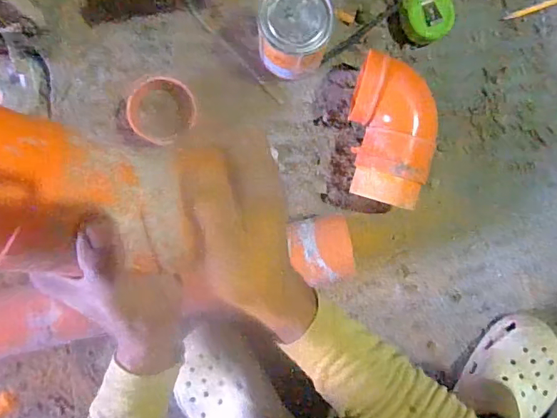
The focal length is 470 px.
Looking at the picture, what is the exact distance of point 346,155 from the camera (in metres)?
0.605

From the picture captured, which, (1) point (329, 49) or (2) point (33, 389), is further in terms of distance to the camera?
(2) point (33, 389)

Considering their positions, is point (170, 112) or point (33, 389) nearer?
point (170, 112)

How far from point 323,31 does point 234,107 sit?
15.7cm

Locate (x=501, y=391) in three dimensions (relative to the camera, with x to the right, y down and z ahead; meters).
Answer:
(0.284, 0.231, 0.583)

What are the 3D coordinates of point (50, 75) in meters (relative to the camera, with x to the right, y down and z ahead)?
(-0.287, -0.168, 0.603)

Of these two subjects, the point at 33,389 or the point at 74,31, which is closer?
the point at 74,31

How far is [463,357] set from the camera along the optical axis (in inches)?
23.76

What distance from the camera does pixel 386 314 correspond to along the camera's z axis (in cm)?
61.4

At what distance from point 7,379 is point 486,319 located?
65.3cm

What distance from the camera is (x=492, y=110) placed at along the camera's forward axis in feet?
2.039

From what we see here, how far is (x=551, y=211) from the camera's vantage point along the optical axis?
61.0cm

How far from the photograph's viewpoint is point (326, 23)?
0.511 meters

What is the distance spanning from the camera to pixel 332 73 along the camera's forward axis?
1.919ft

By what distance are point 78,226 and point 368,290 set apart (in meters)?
0.436

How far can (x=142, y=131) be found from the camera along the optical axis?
57.7 cm

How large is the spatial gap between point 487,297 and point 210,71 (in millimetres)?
468

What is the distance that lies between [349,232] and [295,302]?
0.116m

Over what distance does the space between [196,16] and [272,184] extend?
23.4 cm

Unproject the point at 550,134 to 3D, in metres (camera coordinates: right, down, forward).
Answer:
(0.359, -0.098, 0.602)

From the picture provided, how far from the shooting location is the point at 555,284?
2.004ft
